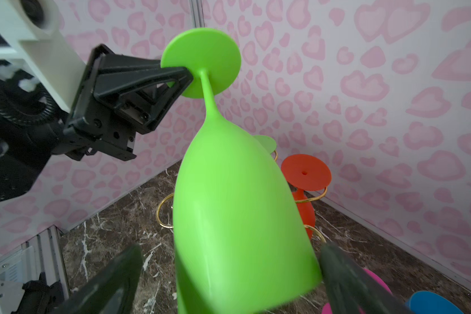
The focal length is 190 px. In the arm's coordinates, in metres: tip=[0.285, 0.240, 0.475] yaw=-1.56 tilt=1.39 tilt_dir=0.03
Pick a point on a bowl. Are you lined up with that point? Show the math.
Bowl: at (238, 209)
Where the gripper would land, going straight down: (227, 253)
Error right in the image ≈ 0.007 m
Error up in the image ≈ 0.007 m
Image right, in the arm's axes = (cos(yaw), sin(yaw)) = (cos(-1.56), sin(-1.56)) = (0.011, -1.000)
Image up, in the arm's axes = (-sin(yaw), cos(yaw)) = (1.000, 0.011)
Move = error right × image right + error up × image up = 0.007 × (0.011, -1.000) + 0.007 × (1.000, 0.011) = (0.007, -0.007) m
New position = tip + move = (0.285, 0.240) + (0.007, -0.007) = (0.292, 0.233) m
Length of the move = √(0.007² + (-0.007)²) = 0.010 m
Lined up (within 0.02 m)? 0.010 < 0.02, so yes
